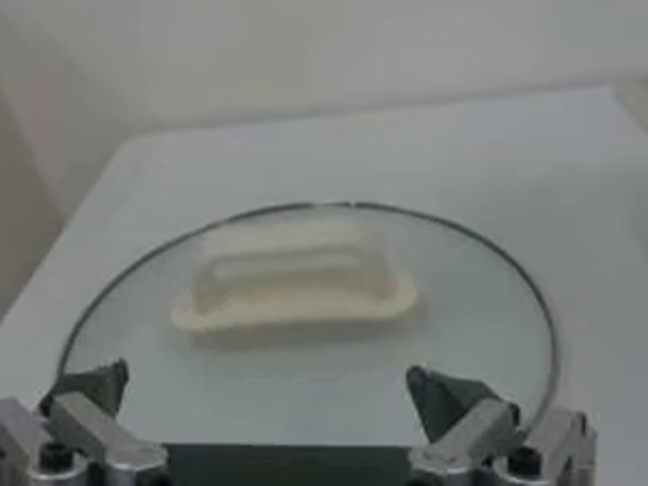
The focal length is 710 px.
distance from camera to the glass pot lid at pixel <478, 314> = 40.5 centimeters.
